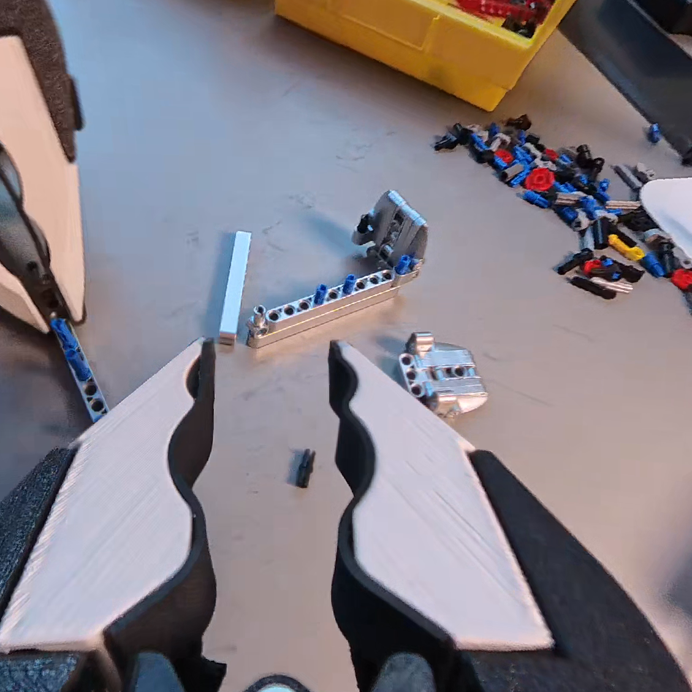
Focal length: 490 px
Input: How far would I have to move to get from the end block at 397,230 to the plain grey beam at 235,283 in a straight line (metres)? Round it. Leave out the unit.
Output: 0.08
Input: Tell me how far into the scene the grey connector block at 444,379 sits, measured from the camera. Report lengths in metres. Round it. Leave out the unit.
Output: 0.24
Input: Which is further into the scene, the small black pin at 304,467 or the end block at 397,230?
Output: end block
